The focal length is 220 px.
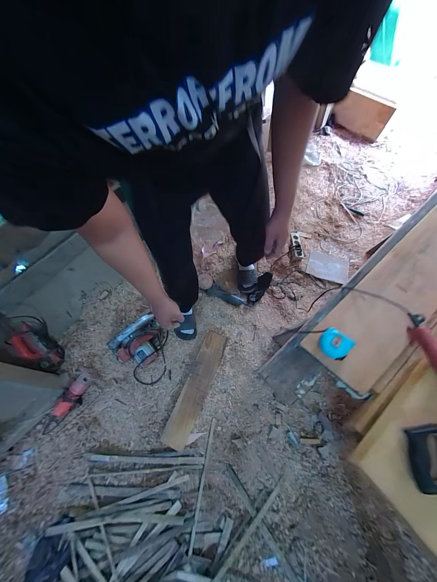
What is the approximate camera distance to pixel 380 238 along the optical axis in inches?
56.26

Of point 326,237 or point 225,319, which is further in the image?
point 326,237

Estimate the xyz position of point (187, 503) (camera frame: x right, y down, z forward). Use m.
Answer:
(-0.136, 0.944, 0.959)

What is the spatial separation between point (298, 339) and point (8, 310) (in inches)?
55.16

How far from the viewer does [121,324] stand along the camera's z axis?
48.33 inches

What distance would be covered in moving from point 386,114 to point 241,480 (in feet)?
8.32

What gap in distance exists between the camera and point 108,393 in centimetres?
112.7

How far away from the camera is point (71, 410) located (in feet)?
3.52

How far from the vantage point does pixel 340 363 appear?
626 mm

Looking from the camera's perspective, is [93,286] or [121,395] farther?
[93,286]

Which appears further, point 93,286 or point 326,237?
point 326,237

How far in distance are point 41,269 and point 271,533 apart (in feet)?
5.51

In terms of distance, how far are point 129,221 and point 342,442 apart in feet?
4.41

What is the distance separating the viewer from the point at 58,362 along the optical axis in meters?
1.18

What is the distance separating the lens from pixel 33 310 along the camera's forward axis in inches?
45.65

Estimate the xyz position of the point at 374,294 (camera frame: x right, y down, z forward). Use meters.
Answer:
(0.497, 0.012, 0.686)

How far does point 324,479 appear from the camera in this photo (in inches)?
40.32

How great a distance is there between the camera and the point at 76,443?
3.440ft

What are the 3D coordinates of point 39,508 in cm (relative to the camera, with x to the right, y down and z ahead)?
(-81.1, 98.5, 97.8)

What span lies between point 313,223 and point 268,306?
72.5cm

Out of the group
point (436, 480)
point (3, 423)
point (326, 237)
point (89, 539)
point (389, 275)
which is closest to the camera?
point (436, 480)

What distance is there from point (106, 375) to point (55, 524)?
617 mm

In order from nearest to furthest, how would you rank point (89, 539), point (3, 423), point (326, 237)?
point (89, 539)
point (3, 423)
point (326, 237)
